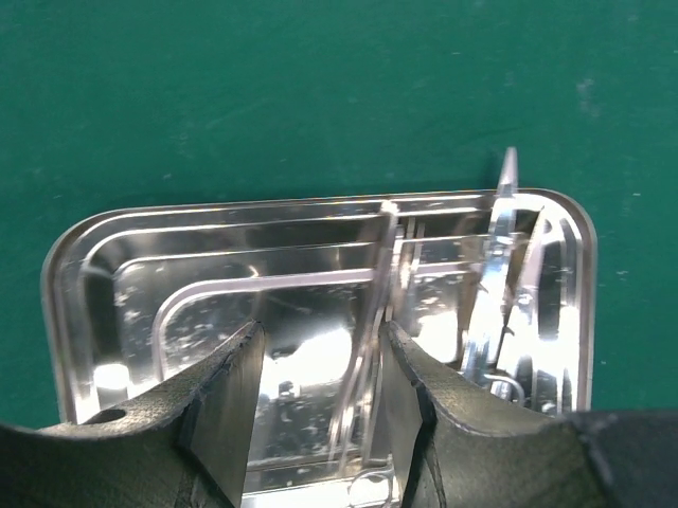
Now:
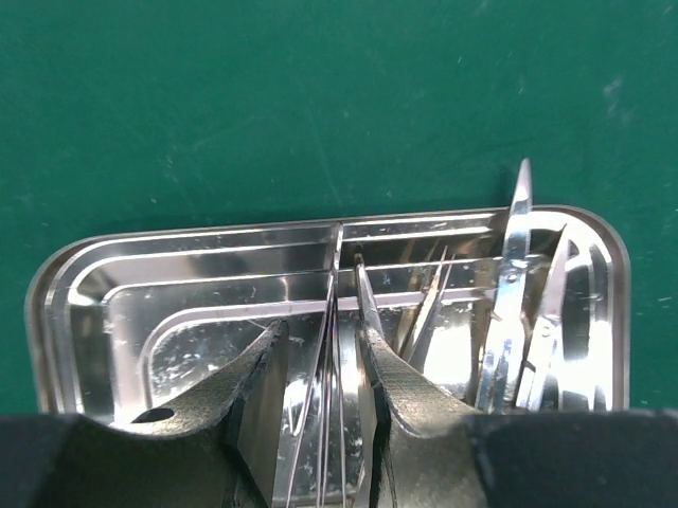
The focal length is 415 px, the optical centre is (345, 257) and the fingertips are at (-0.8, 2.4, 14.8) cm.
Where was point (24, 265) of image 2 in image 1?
[36, 237]
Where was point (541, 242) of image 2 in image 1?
[522, 221]
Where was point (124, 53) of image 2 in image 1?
[140, 29]
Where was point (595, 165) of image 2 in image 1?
[569, 154]
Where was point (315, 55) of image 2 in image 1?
[324, 42]
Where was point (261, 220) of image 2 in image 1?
[271, 197]
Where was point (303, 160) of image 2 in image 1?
[312, 141]
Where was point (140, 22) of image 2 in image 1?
out of view
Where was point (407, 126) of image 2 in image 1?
[407, 113]
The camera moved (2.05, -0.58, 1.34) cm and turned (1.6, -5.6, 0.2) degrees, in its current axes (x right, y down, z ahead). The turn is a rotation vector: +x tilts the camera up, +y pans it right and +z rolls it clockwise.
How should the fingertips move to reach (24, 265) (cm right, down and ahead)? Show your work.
Match in image 1: (36, 237)
Lens distortion: small
Without the rotation = (36, 237) rotated by (-1.6, 5.6, -0.2) degrees = (95, 250)
Parallax in x = 95 − 24 = 71 px
Pixels from centre = 95 − 345 = -250 px
Depth = (focal length × move right − pixels from centre × move ahead) ÷ parallax = (415 × 2.05 − (-250) × 1.34) ÷ 71 = (850.75 − (-335)) ÷ 71 = 1185.75 ÷ 71 = 16.7 cm
Right of the camera ≈ -13.1 cm
Down from the camera ≈ 0.3 cm
Offset = (right, down, depth) − fingertips = (-13.1, 0.3, 16.7) − (-0.8, 2.4, 14.8) = (-12.3, -2.1, 1.9) cm
Between the fingers? no
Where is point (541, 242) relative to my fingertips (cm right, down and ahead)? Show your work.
Match in image 1: (522, 221)
Lens distortion: small
Without the rotation = (522, 221) rotated by (-1.6, 5.6, -0.2) degrees = (572, 230)
Parallax in x = 572 − 541 = 31 px
Pixels from centre = 572 − 345 = 227 px
Depth = (focal length × move right − pixels from centre × move ahead) ÷ parallax = (415 × 2.05 − 227 × 1.34) ÷ 31 = (850.75 − 304.18) ÷ 31 = 546.57 ÷ 31 = 17.6 cm
Right of the camera = (x − centre x) × depth ÷ focal length = (541 − 345) × 17.6 ÷ 415 = 8.3 cm
Down from the camera = (y − centre y) × depth ÷ focal length = (242 − 257) × 17.6 ÷ 415 = -0.6 cm
Offset = (right, down, depth) − fingertips = (8.3, -0.6, 17.6) − (-0.8, 2.4, 14.8) = (9.1, -3.0, 2.8) cm
Between the fingers? no
